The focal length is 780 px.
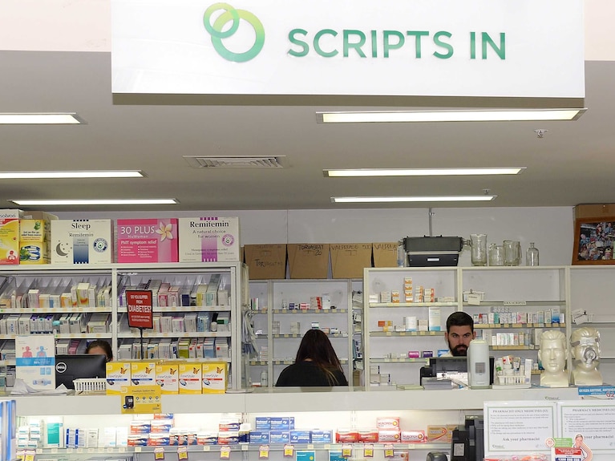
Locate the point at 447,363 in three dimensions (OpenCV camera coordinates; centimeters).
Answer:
(92, 88, 510)

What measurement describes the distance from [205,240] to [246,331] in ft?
3.36

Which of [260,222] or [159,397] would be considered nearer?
[159,397]

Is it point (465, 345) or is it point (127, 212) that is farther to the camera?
point (127, 212)

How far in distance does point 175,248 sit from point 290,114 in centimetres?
279

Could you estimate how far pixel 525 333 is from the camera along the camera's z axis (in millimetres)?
8547

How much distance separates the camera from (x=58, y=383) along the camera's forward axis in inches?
219

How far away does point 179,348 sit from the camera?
7563mm

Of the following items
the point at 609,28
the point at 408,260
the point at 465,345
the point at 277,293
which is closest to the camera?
the point at 609,28

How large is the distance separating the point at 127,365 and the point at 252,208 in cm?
576

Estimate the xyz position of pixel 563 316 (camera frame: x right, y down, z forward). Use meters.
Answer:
(2.82, 0.94, 8.54)

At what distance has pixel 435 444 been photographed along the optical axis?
4384mm

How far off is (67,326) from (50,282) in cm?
66

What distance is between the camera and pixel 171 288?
7.69 metres

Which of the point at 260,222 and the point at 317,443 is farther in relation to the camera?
the point at 260,222

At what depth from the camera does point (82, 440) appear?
443 cm

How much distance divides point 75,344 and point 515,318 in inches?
183

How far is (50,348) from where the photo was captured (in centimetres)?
506

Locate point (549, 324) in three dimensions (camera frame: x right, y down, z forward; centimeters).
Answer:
(266, 103, 851)

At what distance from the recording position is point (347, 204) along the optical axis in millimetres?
9816

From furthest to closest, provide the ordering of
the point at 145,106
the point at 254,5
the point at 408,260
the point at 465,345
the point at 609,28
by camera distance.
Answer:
the point at 408,260 → the point at 465,345 → the point at 145,106 → the point at 609,28 → the point at 254,5

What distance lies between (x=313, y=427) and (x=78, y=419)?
1.35 meters

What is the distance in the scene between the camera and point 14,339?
25.3 ft
